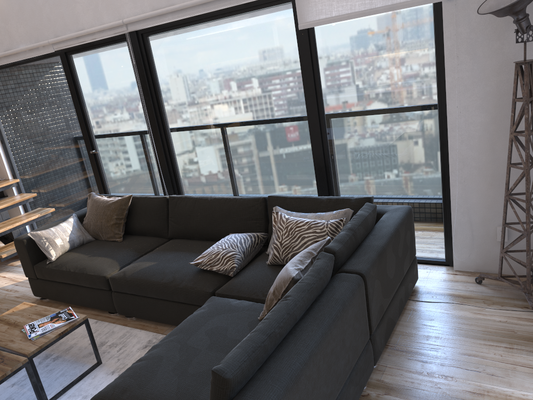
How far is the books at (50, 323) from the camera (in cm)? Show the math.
Edges: (26, 333), (74, 311)
True span ≈ 31.9 cm
Apparent span = √((74 - 26)² + (333 - 311)²) = 53 px
Focal length ≈ 460 px
Distance = focal length · true span / apparent span = 460 · 31.9 / 53 = 276.9 cm
